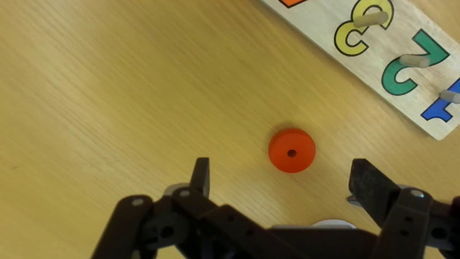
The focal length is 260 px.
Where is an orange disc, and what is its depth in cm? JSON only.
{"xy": [291, 146], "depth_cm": 20.7}
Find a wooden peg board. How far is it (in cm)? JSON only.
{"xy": [368, 48], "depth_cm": 17.8}
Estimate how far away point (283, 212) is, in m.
0.240
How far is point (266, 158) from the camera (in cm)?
22.3
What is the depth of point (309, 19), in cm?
17.4
